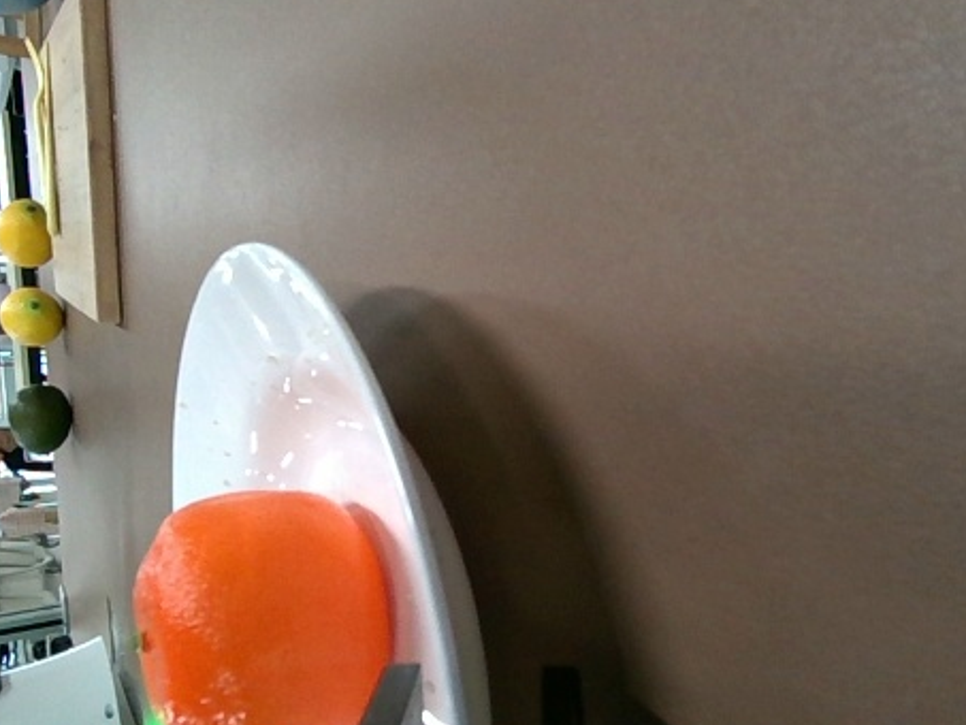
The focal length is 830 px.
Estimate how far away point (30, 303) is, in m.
0.95
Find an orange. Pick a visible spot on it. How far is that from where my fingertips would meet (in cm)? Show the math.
Where the fingertips would meet: pixel (482, 717), depth ≈ 16.4 cm
Orange: pixel (259, 589), depth ≈ 18.9 cm
Ahead = object depth − fingertip depth = 18.9 − 16.4 = 2.5 cm
Right of the fingertips ≈ -5.3 cm
Down from the fingertips ≈ -2.0 cm
Total distance = √(ahead² + right² + down²) = √(2.5² + (-5.3)² + (-2.0)²) = 6.2 cm
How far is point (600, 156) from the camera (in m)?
0.15
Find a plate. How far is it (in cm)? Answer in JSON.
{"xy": [282, 408], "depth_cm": 25.5}
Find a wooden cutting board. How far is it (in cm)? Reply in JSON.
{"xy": [77, 39], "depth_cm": 57.6}
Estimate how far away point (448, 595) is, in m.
0.15
